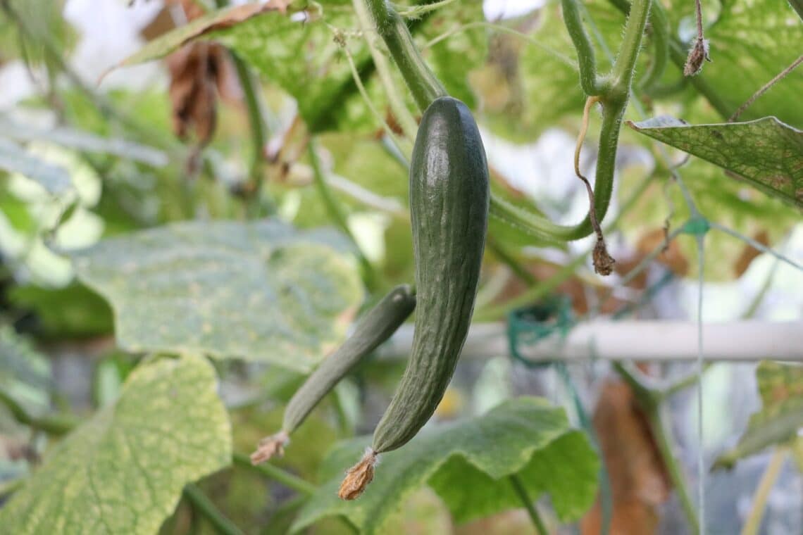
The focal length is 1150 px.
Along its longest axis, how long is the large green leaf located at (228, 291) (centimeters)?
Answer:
About 18.9 cm.
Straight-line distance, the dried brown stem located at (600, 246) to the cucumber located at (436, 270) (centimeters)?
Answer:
About 8.8 cm.
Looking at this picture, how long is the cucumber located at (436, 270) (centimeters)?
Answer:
About 16.4 cm.
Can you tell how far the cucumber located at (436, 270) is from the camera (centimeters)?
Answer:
About 46.0 cm.
